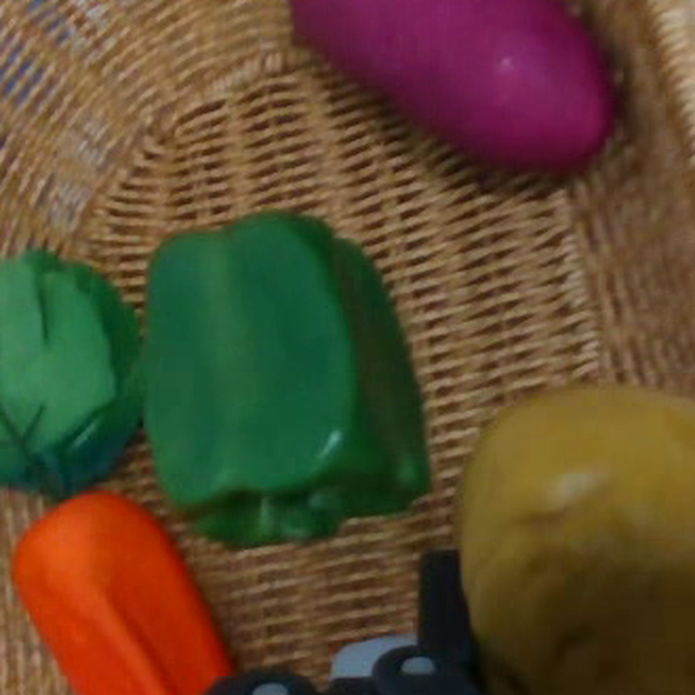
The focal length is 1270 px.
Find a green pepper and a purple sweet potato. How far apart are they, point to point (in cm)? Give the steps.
Green pepper: pixel (281, 411), depth ≈ 30.0 cm
Purple sweet potato: pixel (477, 51), depth ≈ 32.0 cm
Difference across the image ≈ 10.3 cm
Depth difference = 32.0 − 30.0 = 2.0 cm
Total distance = √(difference across the image² + depth difference²) = √(10.3² + 2.0²) = 10.5 cm
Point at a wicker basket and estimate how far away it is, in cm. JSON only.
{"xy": [89, 114], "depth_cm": 40.9}
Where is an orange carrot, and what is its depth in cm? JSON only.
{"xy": [116, 609], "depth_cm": 33.2}
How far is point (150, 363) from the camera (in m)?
0.318
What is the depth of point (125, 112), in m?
0.411
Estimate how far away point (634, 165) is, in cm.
33.2
